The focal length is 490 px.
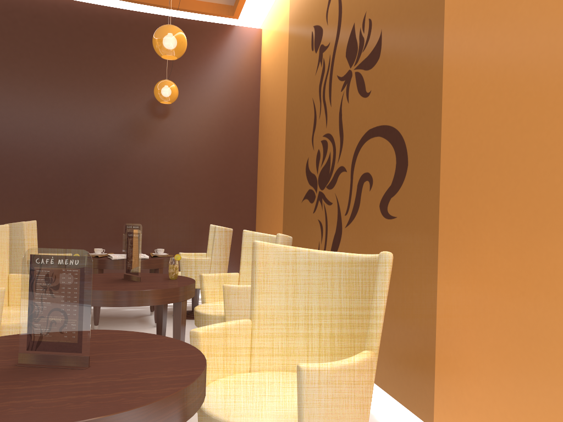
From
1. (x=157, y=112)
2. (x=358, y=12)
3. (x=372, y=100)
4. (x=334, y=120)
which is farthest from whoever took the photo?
(x=157, y=112)

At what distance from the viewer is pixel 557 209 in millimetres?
1707

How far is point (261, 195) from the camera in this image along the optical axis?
21.6ft

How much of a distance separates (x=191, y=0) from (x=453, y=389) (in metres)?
5.94

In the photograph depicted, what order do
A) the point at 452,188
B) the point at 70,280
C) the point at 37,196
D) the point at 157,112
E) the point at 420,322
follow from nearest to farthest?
the point at 70,280, the point at 452,188, the point at 420,322, the point at 37,196, the point at 157,112

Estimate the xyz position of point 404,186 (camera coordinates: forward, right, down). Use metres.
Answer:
(2.77, 0.70, -0.14)

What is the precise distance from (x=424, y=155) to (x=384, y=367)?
1301 millimetres

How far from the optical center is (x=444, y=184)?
7.83 ft

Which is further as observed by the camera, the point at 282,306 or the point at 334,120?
the point at 334,120

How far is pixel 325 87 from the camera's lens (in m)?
4.18

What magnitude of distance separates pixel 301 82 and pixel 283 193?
1.23 m

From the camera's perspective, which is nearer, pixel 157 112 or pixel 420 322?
pixel 420 322

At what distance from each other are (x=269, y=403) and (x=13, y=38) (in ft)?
19.5

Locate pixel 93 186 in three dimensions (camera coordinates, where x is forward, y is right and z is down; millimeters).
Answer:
(6267, -2413, -314)

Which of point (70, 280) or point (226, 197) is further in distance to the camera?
point (226, 197)

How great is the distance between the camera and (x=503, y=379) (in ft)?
6.37

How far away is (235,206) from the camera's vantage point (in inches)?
269

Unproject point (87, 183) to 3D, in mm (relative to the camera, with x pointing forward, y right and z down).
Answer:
(6243, -2481, -355)

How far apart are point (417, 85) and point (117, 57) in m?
4.88

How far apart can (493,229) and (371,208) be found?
1200mm

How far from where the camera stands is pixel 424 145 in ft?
8.47

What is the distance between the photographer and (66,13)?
6.14 m

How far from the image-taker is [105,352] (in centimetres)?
154
